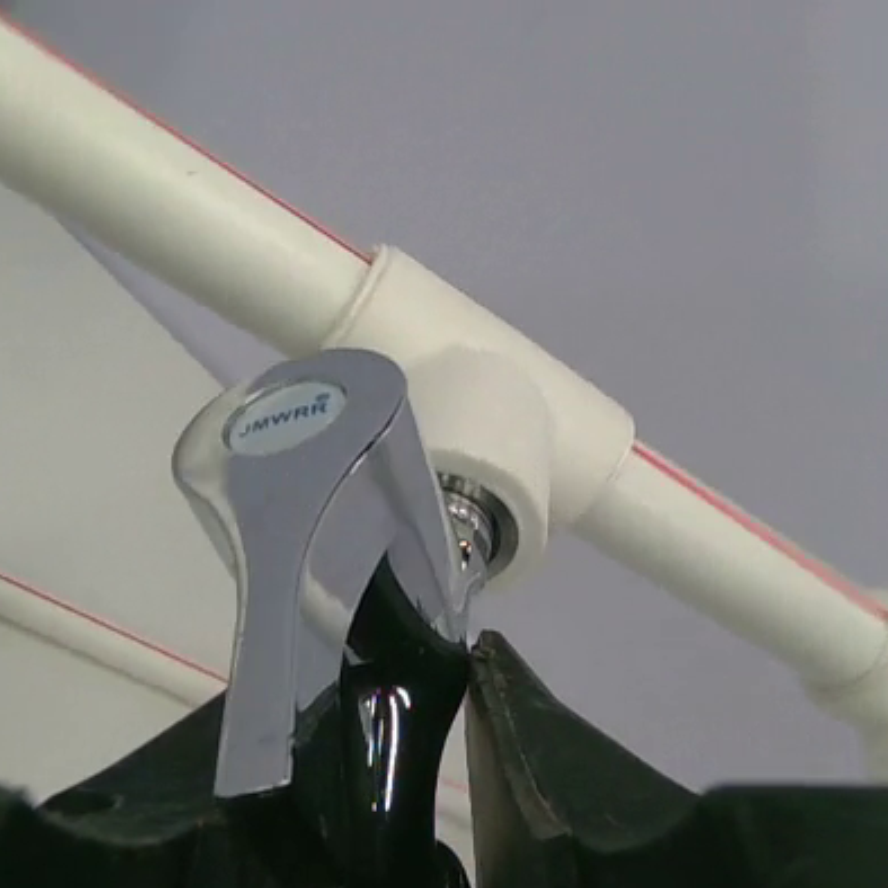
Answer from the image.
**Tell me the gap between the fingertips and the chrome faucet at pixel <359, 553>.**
~4.4 cm

